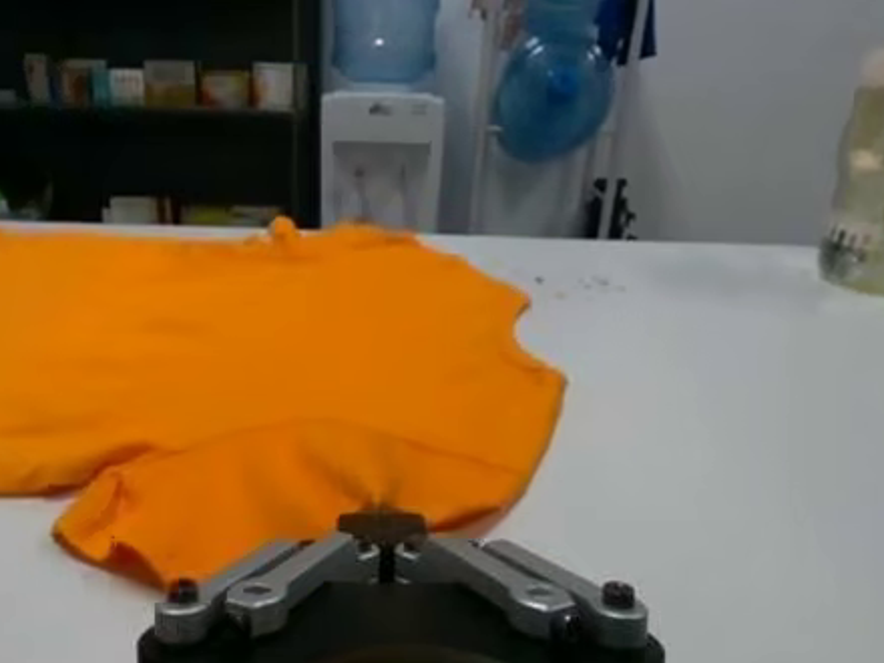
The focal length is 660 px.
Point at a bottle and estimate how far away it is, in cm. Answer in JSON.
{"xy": [551, 105], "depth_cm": 146.9}
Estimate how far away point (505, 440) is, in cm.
33.5
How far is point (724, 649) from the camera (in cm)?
22.1
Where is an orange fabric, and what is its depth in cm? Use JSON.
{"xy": [274, 382], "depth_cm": 39.3}
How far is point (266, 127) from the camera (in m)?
1.963
